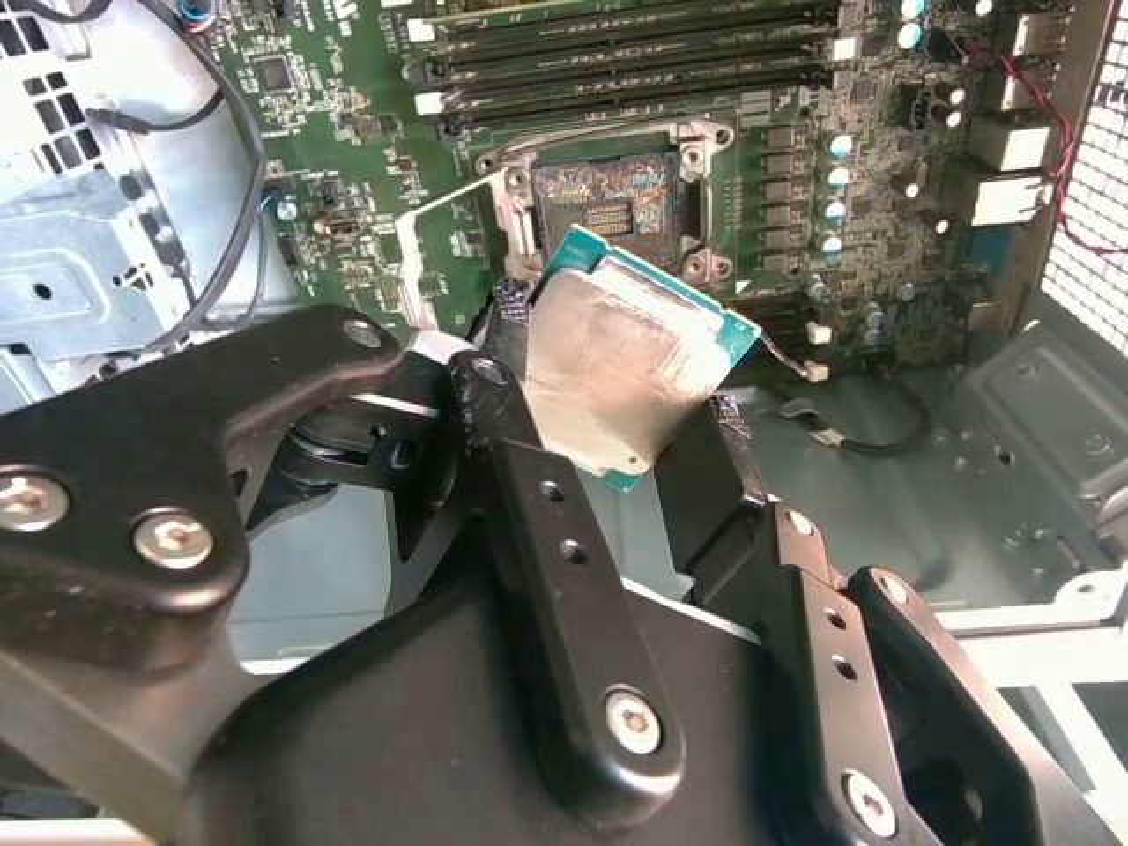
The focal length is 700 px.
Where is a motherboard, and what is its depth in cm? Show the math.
Location: (823, 163)
Opposite edges: (272, 190), (1047, 190)
Apparent size = 1047 - 272 = 775 px
Physical size: about 30.0 cm
Distance = focal length * physical size / apparent size = 700 * 30.0 / 775 = 27.1 cm
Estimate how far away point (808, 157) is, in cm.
27.7
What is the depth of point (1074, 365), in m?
0.24
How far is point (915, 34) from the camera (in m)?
0.24
